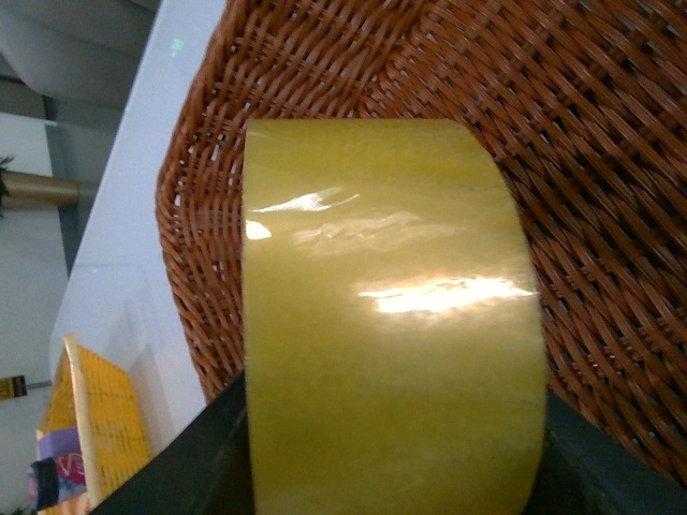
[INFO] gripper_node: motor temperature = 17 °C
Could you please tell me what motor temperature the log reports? 17 °C
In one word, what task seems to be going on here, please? Grasping
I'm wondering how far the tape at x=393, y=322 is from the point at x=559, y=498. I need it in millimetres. 41
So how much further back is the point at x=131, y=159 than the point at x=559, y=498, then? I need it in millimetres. 389
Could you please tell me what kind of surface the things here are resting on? A pale, smooth tabletop
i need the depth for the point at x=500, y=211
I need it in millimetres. 74
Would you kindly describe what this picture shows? A shiny yellowish roll that looks like packing tape is held close to the camera above a brown woven basket, with a yellow basket off to the left.
